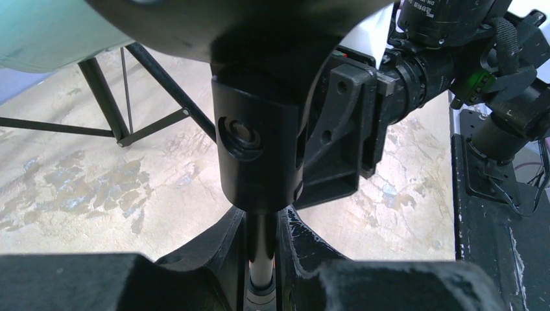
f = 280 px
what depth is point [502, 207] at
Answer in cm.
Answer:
38.3 cm, roughly.
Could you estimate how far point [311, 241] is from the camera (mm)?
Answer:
The camera is 89 mm from point [311, 241].
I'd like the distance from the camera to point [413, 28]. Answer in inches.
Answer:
The depth is 8.0 in.
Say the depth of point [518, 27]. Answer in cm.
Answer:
Point [518, 27] sits about 21.8 cm away.
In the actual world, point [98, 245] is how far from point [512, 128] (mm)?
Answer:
Estimated: 553 mm.
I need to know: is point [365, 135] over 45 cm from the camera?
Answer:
No
